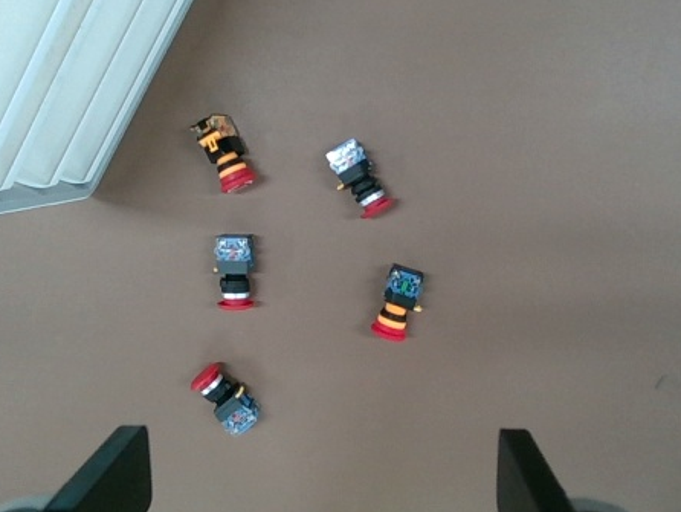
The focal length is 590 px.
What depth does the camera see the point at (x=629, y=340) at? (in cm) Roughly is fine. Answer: 63 centimetres
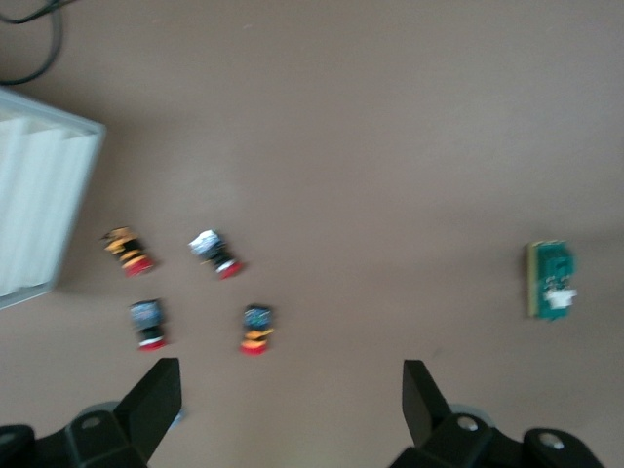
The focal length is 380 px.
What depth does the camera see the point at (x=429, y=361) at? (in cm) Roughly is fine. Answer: 63 centimetres
